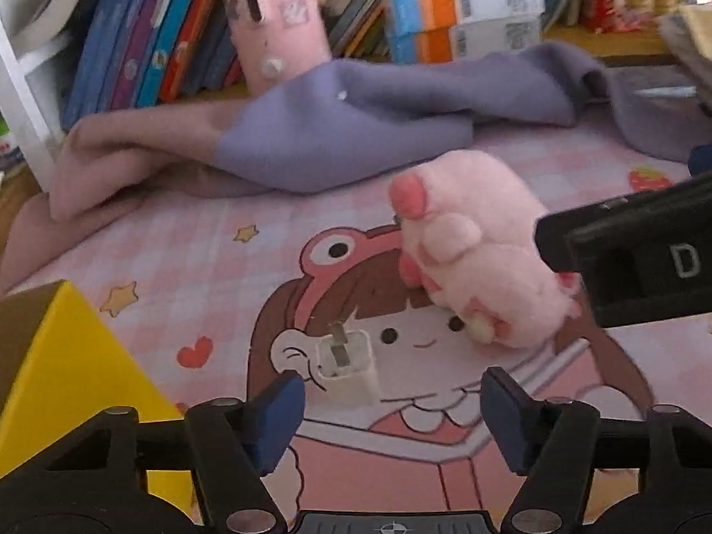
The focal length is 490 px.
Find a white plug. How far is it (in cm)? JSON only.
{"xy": [348, 377], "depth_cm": 21.4}
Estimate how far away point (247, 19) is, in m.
0.364
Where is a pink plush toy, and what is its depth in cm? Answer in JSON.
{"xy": [468, 213], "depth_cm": 22.1}
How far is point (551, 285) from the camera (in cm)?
21.2
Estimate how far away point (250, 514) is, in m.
0.061
